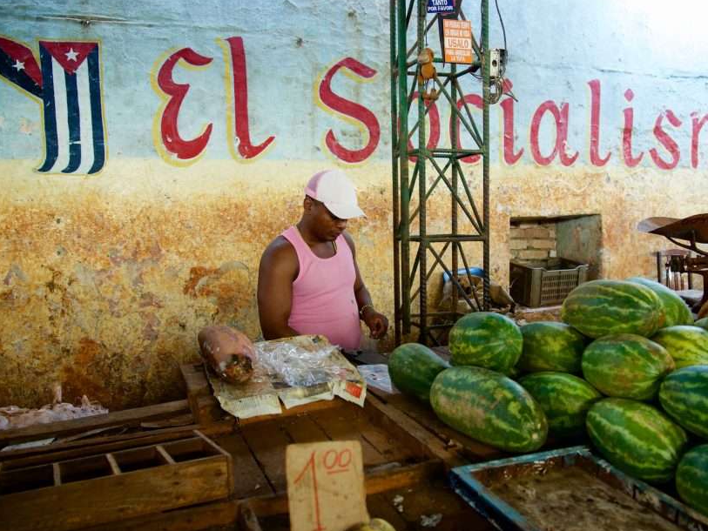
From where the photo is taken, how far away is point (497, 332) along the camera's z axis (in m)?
1.89

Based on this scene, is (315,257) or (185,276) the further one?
(185,276)

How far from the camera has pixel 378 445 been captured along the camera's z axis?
6.15 ft

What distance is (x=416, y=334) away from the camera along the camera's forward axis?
19.9 ft

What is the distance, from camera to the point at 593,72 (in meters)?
6.83

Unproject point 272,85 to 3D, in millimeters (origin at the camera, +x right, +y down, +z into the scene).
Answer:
(-772, -1708, 5598)

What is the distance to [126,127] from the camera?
5193mm

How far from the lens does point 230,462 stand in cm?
149

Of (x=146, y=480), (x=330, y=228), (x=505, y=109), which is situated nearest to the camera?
(x=146, y=480)

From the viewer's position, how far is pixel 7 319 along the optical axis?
16.4ft

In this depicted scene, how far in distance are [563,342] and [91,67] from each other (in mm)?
4740

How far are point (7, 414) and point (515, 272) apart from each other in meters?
5.21

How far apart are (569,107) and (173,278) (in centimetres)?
480

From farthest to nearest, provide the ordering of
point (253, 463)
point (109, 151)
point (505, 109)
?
1. point (505, 109)
2. point (109, 151)
3. point (253, 463)

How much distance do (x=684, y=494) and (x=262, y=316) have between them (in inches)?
101

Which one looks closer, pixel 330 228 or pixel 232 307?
pixel 330 228

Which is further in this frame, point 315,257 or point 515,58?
point 515,58

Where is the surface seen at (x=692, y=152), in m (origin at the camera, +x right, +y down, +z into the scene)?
(4.47, -1.49, 7.43)

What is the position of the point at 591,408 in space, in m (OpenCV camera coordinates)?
(0.71, 0.43, 1.68)

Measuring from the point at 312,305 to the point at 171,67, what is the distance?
9.51 feet

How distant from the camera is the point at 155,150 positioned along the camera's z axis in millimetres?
5271

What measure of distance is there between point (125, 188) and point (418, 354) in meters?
3.89

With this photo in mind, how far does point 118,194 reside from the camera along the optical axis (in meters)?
5.19
